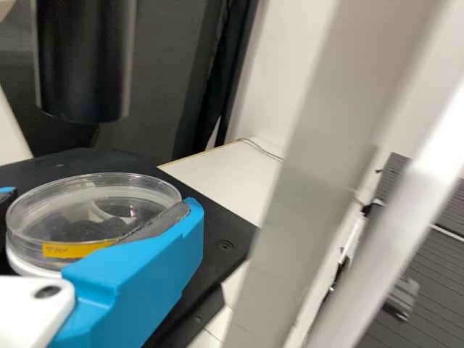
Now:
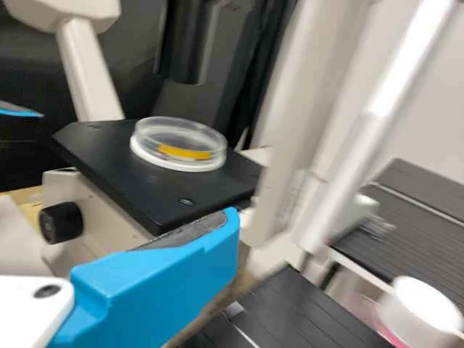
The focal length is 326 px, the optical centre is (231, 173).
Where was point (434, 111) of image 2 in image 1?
[435, 92]
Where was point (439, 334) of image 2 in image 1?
out of view
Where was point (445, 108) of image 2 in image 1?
[447, 88]
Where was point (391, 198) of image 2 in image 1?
hidden
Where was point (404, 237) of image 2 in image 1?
[437, 289]
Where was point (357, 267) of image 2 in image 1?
out of view
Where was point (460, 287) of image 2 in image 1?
out of view
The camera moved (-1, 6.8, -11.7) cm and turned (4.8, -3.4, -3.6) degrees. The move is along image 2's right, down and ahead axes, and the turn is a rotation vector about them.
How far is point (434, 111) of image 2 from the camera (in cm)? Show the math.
Same point in image 1: (435, 92)
Lens distortion: small
With the camera's turn undone = (435, 92) rotated by (-4.8, 3.4, 3.6) degrees = (463, 132)
Disparity in x = 463 - 434 = 29 px
Pixels from centre = 463 - 231 = 232 px
Depth = (focal length · move right - pixels from centre · move ahead) / disparity = (326 · (-1) - 232 · (-11.7)) / 29 = (-326 - (-2714.4)) / 29 = 2388.4 / 29 = 82.4 cm
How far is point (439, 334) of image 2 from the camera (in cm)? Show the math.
Same point in image 1: out of view, so can't triangulate
Depth ≈ 18.8 cm
